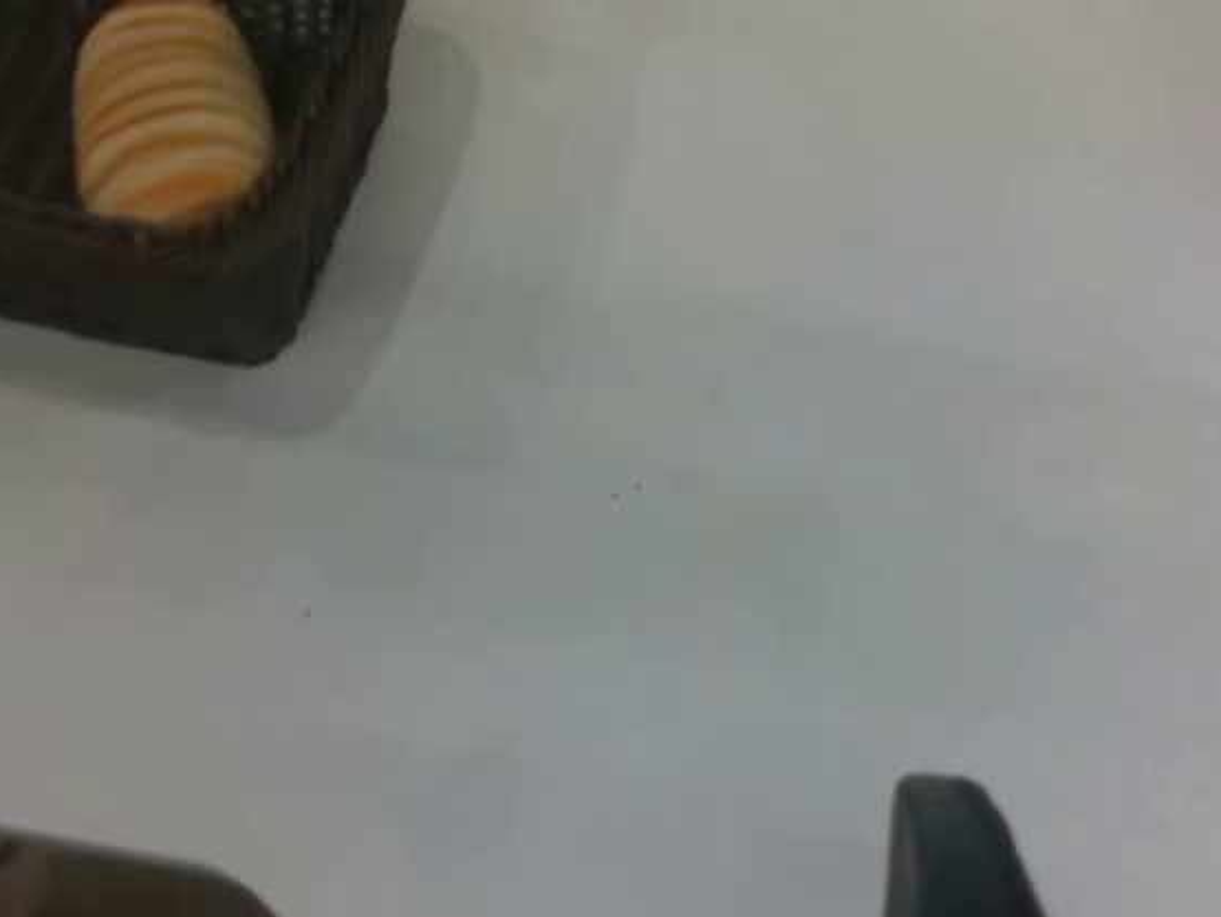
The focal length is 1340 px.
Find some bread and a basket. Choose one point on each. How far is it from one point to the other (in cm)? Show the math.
Bread: pixel (170, 111), depth ≈ 44.1 cm
Basket: pixel (210, 276), depth ≈ 40.2 cm
Gap in the image plane ≈ 6.6 cm
Depth gap = 44.1 - 40.2 = 3.9 cm
Total distance = sqrt(gap in the image plane^2 + depth gap^2) = sqrt(6.6^2 + 3.9^2) = 7.7 cm
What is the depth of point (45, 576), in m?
0.455
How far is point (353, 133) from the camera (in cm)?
46.3
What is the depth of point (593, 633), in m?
0.450
